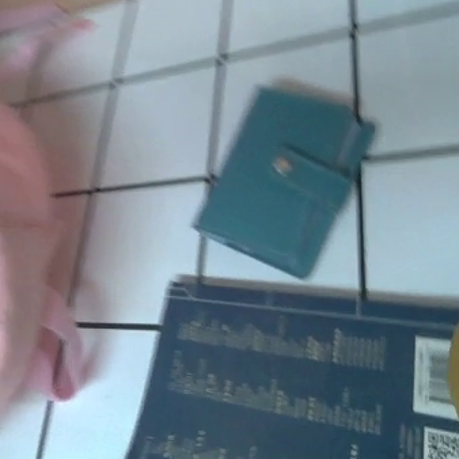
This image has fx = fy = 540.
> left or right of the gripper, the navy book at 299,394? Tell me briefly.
I'm going with right.
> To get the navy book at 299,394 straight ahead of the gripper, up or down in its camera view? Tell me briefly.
Nudge it down.
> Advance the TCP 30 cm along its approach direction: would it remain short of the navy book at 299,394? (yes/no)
no
